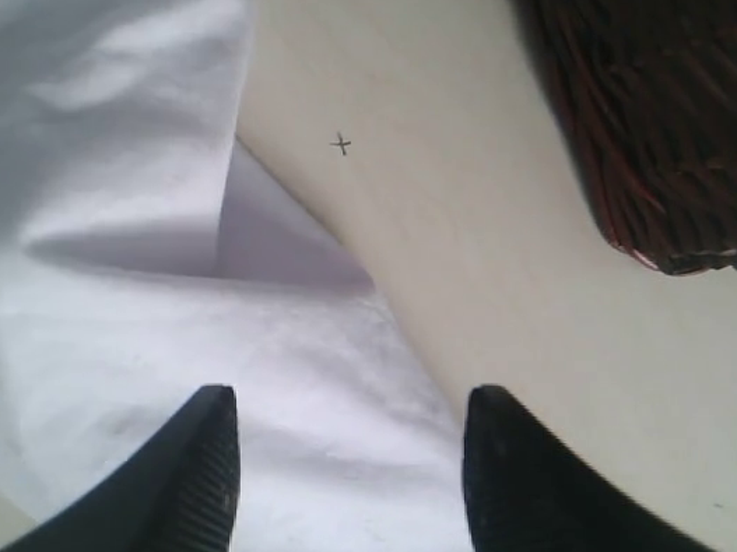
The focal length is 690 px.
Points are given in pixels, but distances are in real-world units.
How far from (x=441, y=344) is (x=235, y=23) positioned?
16.5 cm

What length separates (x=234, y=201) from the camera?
0.29 m

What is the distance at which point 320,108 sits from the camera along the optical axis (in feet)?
0.98

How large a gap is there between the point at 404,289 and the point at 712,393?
0.17 m

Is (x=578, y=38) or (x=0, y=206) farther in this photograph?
(x=578, y=38)

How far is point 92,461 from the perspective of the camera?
10.20 inches

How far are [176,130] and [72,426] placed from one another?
11.7 cm

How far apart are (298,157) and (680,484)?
9.62 inches

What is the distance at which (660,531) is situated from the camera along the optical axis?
0.08 metres

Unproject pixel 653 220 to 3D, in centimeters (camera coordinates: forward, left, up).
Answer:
(30.4, -12.4, 2.4)

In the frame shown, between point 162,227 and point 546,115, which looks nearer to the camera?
point 162,227

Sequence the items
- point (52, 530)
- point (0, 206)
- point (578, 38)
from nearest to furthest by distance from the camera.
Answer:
1. point (52, 530)
2. point (0, 206)
3. point (578, 38)

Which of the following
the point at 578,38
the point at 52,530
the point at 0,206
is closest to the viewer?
the point at 52,530

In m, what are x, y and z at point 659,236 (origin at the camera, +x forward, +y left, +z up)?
(0.306, -0.127, 0.017)

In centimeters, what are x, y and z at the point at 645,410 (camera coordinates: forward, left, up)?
(34.4, -13.4, -6.5)

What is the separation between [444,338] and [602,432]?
9.2 centimetres

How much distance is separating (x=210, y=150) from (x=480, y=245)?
130 millimetres

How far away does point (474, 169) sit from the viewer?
0.32 metres

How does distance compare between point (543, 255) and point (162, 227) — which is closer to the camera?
point (162, 227)

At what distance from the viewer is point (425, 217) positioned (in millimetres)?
313

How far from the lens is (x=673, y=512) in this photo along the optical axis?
1.148 feet

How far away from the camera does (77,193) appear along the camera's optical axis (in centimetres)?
24.1

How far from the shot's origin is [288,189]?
0.973 feet
